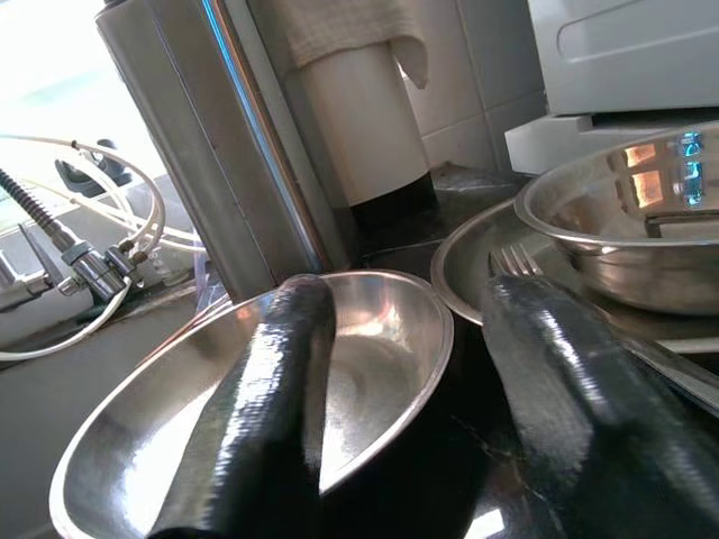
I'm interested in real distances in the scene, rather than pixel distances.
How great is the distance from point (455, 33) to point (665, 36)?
1.016 ft

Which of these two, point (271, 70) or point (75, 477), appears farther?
point (271, 70)

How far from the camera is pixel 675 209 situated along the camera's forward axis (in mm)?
210

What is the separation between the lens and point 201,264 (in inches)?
20.42

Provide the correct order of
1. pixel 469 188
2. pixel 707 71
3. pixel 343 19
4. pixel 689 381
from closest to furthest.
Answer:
pixel 689 381
pixel 707 71
pixel 343 19
pixel 469 188

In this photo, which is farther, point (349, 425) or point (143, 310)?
point (143, 310)

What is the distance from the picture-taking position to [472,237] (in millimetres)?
270

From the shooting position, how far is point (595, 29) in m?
0.36

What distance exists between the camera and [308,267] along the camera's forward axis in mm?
342

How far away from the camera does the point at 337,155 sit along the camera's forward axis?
42.3cm

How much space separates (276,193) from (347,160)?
0.410 ft

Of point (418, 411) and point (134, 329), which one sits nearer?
point (418, 411)

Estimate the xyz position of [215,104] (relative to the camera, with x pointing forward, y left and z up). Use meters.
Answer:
(0.300, 0.098, 0.107)

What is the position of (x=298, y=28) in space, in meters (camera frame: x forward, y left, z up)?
(0.381, 0.054, 0.203)

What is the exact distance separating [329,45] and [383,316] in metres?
0.28

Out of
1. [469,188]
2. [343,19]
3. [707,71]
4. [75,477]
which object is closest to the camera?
[75,477]

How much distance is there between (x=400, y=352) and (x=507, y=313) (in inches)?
5.60

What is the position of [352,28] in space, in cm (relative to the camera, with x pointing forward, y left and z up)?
(39.8, 0.7, 21.2)

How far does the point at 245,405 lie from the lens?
6.0 cm

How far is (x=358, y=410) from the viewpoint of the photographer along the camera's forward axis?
200mm

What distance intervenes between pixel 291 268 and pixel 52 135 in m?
0.27

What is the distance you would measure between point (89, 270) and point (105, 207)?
121 millimetres

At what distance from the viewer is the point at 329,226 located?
0.34 meters
